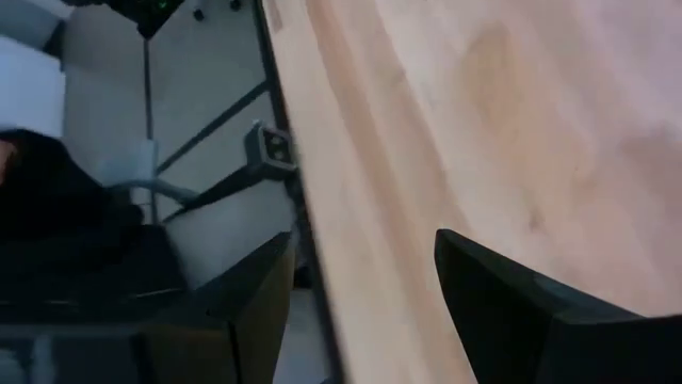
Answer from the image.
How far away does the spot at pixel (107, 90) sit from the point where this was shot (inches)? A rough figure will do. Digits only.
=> 112
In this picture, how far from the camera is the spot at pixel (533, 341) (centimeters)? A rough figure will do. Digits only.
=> 6
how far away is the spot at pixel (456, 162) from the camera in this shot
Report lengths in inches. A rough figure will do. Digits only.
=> 11
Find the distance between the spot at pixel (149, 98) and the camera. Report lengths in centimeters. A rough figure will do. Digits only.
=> 236
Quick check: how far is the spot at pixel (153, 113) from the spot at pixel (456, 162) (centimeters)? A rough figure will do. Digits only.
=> 244
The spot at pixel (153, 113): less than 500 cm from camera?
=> yes
